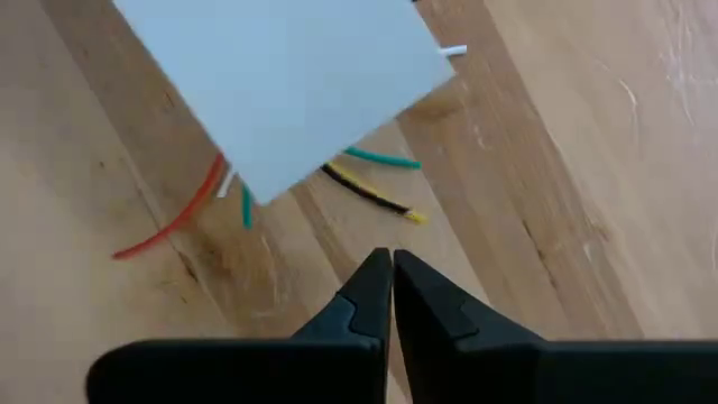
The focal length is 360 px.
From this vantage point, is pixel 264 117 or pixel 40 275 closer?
pixel 264 117

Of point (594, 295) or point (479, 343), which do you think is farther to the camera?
point (594, 295)

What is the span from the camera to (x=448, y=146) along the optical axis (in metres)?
0.126

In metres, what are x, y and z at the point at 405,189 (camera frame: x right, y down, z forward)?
(0.017, -0.005, 0.128)

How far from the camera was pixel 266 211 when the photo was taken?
12.9cm

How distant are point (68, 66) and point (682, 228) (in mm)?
223

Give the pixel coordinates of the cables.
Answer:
[356, 186]

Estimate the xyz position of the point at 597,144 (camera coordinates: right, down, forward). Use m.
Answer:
(0.084, -0.020, 0.126)

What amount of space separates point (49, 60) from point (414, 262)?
0.461 ft

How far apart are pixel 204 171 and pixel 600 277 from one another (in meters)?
0.147

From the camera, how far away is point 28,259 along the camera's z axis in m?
0.131

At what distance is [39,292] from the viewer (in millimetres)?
133

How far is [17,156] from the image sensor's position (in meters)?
0.128

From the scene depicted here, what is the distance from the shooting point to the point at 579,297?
0.431ft

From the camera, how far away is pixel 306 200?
12.9 centimetres

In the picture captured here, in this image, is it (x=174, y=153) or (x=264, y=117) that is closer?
(x=264, y=117)

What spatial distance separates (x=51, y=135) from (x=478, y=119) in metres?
0.150

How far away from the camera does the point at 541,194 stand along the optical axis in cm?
12.8
